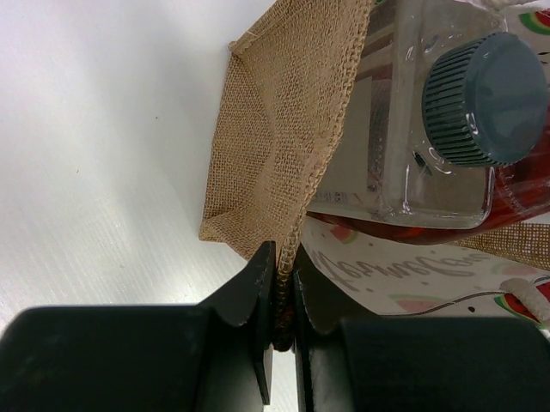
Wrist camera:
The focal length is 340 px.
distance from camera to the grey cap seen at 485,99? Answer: 0.081m.
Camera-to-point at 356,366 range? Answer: 0.033m.
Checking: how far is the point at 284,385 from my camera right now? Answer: 0.268m.
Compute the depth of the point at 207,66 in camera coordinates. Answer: 0.225m.
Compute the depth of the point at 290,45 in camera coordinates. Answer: 0.159m.
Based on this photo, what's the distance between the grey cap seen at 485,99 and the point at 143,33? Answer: 0.205m.
